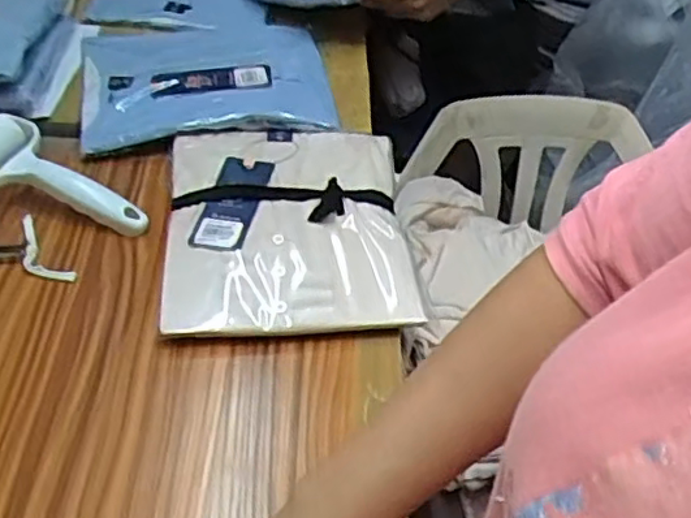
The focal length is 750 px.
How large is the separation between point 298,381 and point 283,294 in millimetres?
72

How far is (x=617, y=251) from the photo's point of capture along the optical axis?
1.109 ft

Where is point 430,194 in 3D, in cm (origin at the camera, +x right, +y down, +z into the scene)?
(11.3, -8.6, 100.8)

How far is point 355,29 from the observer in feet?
3.50

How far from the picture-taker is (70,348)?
605 mm

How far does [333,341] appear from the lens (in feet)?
1.97

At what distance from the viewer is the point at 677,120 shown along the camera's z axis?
1.30 m

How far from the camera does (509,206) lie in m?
1.13

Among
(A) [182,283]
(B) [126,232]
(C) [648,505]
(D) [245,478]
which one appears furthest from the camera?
(B) [126,232]

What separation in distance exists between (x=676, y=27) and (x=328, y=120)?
1116 mm

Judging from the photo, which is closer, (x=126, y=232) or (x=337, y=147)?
(x=126, y=232)

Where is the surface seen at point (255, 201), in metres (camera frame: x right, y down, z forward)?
(-0.079, -0.051, 0.667)

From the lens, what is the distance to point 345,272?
2.030 feet

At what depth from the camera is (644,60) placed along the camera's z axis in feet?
5.08

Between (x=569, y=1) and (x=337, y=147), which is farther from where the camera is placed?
(x=569, y=1)

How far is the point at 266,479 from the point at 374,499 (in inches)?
6.20

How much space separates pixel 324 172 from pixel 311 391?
23.1 cm

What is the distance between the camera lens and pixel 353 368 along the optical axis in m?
0.59

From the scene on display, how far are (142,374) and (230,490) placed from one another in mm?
120

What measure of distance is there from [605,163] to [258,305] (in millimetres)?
928

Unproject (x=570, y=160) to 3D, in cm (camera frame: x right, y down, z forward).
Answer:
(34.1, -14.9, 113.5)

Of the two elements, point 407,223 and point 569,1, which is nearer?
point 407,223

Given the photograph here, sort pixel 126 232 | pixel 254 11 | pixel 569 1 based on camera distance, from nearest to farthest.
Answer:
pixel 126 232, pixel 254 11, pixel 569 1
